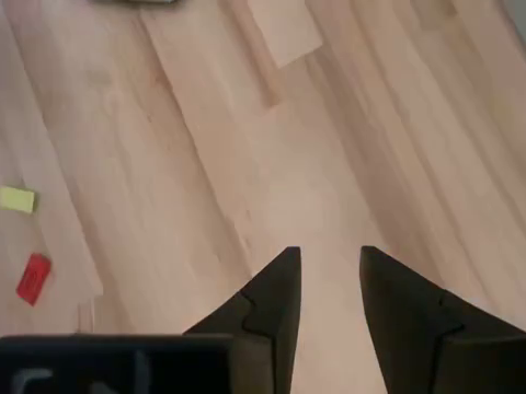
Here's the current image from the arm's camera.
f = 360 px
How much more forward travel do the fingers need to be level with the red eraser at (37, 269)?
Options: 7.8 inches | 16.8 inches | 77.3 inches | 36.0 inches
7.8 inches
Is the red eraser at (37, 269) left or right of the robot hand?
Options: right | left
left
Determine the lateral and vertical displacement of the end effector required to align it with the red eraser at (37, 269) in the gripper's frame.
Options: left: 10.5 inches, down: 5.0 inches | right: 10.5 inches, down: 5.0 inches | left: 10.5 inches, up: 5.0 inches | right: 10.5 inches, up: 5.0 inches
left: 10.5 inches, down: 5.0 inches
